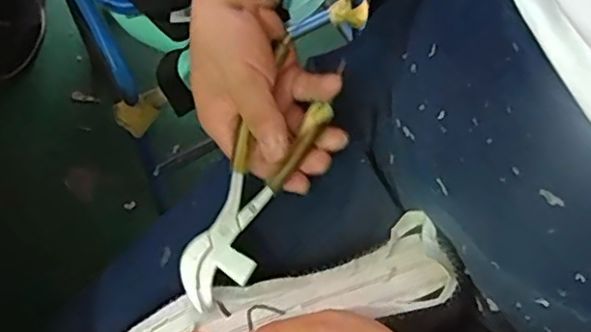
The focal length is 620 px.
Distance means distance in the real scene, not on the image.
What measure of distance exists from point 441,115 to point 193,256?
0.188 meters

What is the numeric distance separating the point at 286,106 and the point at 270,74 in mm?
38

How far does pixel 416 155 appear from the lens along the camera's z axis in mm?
380

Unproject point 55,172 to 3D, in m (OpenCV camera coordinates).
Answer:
(-0.405, 0.011, 1.045)

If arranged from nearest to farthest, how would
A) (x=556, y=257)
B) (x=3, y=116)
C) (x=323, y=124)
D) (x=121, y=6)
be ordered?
(x=556, y=257), (x=323, y=124), (x=121, y=6), (x=3, y=116)

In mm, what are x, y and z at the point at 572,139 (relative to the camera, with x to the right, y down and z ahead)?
(124, -12, 277)

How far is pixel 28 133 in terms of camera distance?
1.074 meters

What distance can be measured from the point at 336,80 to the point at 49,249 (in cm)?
75.3

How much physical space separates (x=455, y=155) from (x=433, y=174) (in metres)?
0.032

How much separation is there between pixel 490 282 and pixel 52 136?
89.0 cm

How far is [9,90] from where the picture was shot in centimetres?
110.2

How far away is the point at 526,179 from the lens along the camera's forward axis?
300 mm

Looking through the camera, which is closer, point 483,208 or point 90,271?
point 483,208

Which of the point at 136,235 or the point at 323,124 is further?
the point at 136,235

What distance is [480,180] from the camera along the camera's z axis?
32.7 centimetres

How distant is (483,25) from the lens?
1.021 feet

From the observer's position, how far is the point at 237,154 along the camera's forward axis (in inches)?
16.45

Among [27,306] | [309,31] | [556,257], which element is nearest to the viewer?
[556,257]

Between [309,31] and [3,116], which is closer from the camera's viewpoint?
[309,31]

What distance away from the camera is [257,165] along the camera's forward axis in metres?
0.433

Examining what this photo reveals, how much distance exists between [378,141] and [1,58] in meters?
0.909

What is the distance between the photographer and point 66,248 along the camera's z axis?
3.301 ft

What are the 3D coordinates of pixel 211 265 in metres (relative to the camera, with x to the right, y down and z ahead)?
(-0.056, 0.067, 0.413)
